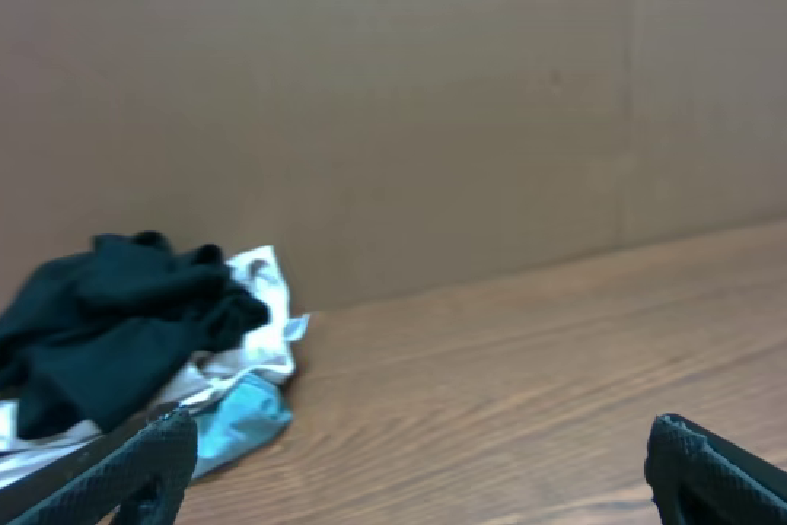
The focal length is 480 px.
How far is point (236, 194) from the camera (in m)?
0.553
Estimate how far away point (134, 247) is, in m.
0.463
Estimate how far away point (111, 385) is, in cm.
32.8
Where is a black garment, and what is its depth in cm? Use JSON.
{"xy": [124, 305], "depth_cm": 36.8}
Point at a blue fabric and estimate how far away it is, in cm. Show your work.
Pixel: (241, 423)
Endpoints: (220, 401), (246, 453)
Apparent size = √((246 − 220)² + (453 − 401)²) = 58 px
Actual size ≈ 4.9 cm
Depth = focal length × actual size ÷ apparent size = 480 × 4.9 ÷ 58 = 40.6 cm
